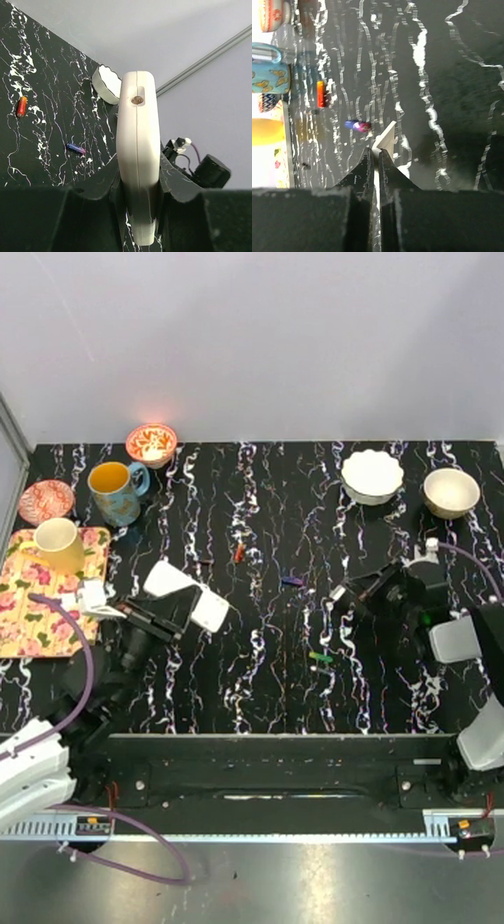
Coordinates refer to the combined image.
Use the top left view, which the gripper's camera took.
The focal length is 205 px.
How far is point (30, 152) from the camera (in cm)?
33.9
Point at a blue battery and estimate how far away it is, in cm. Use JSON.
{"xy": [75, 148], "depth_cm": 42.1}
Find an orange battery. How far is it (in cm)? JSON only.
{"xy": [21, 105], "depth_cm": 36.2}
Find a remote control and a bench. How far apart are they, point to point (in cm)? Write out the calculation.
Remote control: at (138, 132), depth: about 7.7 cm
Bench: at (53, 73), depth: about 50.3 cm
Gap across the image: about 25.8 cm
Depth gap = 50.3 - 7.7 = 42.6 cm
Distance = sqrt(gap across the image^2 + depth gap^2) = sqrt(25.8^2 + 42.6^2) = 49.8 cm
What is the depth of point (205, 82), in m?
0.920
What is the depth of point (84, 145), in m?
0.462
